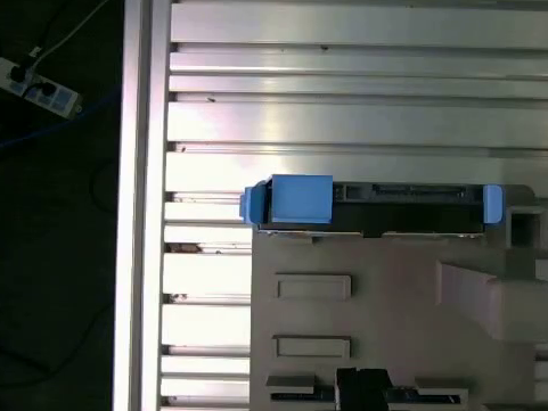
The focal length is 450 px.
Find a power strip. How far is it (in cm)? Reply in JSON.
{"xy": [63, 103], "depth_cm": 115.9}
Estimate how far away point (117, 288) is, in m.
0.352
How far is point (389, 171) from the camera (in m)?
0.355
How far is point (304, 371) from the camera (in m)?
0.339
